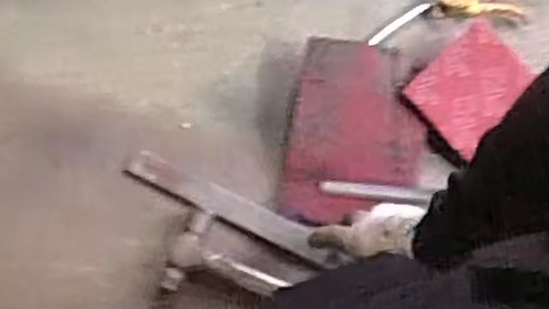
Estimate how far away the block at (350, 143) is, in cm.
86.3
